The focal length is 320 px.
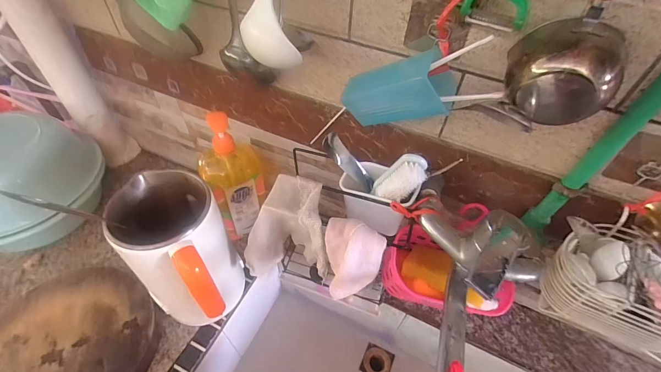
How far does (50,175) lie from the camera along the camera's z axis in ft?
2.137

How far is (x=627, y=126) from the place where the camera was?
33.2cm

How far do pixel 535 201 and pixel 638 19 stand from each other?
0.767ft

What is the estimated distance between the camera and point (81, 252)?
67.3 centimetres

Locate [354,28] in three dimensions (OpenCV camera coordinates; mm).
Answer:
(30, -194, 397)

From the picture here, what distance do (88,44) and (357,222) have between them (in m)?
0.689

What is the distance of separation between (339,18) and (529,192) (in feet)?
1.126

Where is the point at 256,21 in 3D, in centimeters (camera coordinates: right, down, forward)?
(-8.3, -18.5, 36.0)

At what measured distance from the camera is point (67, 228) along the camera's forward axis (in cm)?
70.5

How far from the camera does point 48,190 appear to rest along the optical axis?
0.647 metres

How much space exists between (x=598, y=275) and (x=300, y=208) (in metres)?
0.360

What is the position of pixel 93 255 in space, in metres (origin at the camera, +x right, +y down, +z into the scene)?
(-0.494, 0.145, 0.669)

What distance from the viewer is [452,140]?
1.452 feet

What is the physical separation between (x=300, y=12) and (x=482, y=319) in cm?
59.3

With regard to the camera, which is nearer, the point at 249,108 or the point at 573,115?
the point at 573,115

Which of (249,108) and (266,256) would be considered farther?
(249,108)

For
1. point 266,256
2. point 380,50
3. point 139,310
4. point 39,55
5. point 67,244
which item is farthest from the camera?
point 67,244

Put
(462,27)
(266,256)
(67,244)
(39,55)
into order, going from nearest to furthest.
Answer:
(462,27) < (266,256) < (39,55) < (67,244)

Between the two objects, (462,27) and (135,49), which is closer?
(462,27)

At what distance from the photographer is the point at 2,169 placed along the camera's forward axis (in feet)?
1.952

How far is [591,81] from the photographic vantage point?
275 millimetres

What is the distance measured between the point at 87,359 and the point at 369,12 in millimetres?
657

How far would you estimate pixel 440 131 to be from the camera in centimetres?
44.2
